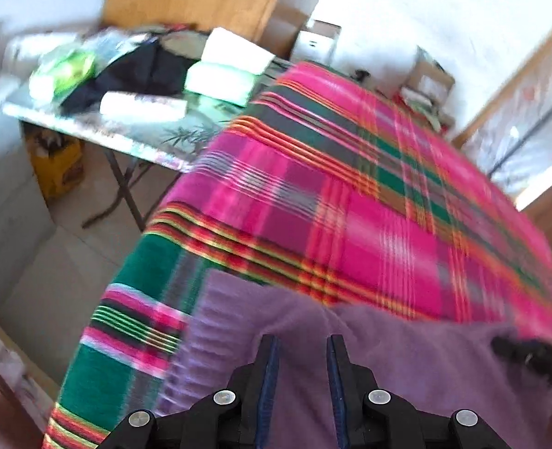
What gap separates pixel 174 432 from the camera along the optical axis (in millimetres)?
60

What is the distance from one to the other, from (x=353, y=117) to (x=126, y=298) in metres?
0.35

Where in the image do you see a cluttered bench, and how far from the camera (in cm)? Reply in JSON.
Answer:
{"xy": [123, 126], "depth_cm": 39.2}

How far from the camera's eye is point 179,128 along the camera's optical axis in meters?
0.43

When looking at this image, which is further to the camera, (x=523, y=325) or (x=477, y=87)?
(x=477, y=87)

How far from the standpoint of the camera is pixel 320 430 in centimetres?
10.9

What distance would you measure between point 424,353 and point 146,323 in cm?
16.9

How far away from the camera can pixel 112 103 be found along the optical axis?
0.39m

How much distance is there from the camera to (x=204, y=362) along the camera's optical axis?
0.367 feet

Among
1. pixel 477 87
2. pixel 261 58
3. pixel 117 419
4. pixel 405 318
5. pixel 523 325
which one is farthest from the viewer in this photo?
pixel 477 87

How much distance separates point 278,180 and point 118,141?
0.30 m

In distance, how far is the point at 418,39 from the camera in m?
1.01

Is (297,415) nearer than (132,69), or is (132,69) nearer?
(297,415)

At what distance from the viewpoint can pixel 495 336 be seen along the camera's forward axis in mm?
184

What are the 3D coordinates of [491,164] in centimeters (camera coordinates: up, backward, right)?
(46.5, -145.7, 139.5)

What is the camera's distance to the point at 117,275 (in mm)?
147

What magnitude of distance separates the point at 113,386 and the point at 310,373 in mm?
102

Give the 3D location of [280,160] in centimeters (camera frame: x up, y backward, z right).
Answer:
(5.8, -25.0, 0.4)
